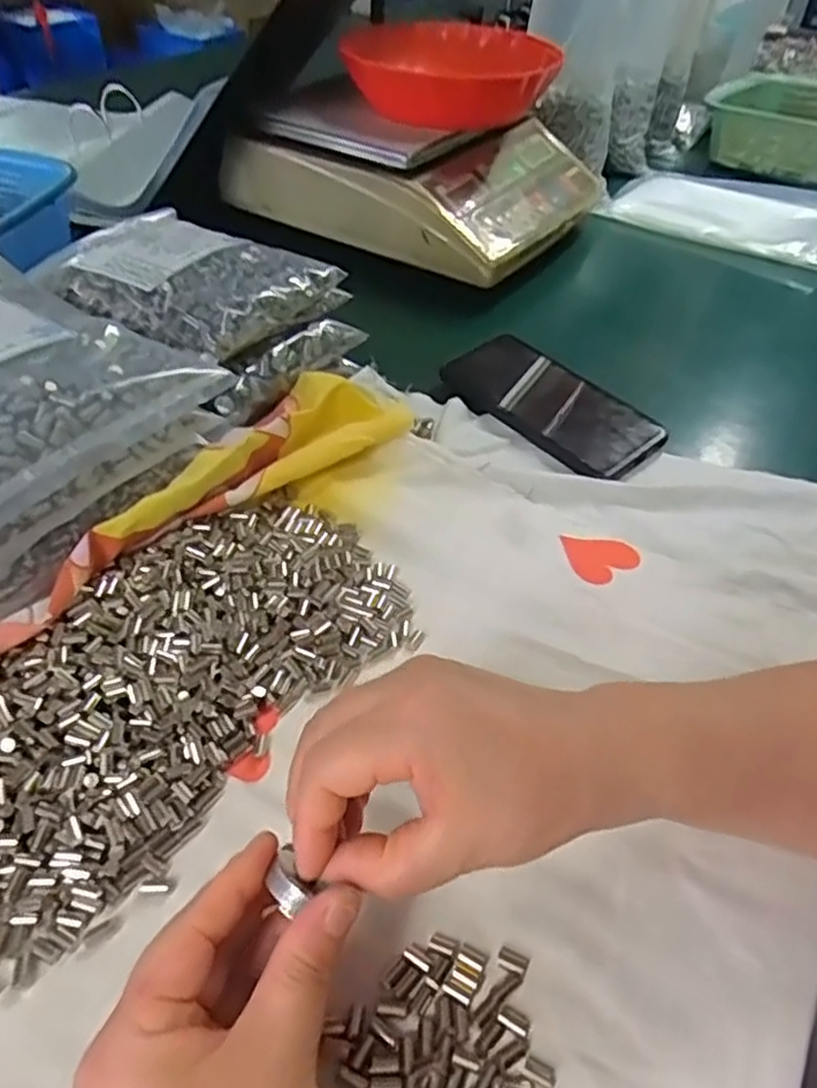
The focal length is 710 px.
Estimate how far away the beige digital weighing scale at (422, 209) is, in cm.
73.3
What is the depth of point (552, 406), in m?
0.52
